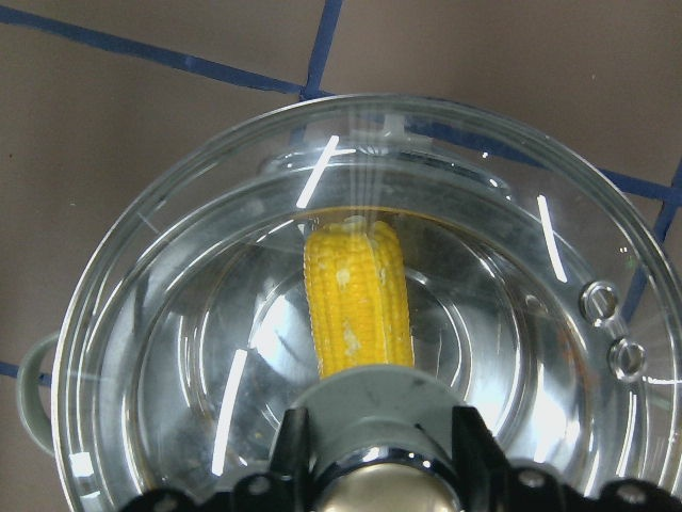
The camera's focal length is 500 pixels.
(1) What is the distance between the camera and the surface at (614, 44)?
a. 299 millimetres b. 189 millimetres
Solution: a.
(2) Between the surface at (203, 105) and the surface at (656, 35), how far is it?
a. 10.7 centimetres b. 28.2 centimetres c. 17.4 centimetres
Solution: b.
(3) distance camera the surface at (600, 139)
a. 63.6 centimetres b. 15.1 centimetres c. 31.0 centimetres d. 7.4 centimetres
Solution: c.
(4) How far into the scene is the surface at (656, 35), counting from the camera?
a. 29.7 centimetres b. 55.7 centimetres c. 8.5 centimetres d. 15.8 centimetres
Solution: a.
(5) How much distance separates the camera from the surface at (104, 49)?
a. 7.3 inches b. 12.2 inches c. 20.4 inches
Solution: b.
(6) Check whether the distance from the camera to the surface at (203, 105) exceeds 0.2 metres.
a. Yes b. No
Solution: a.
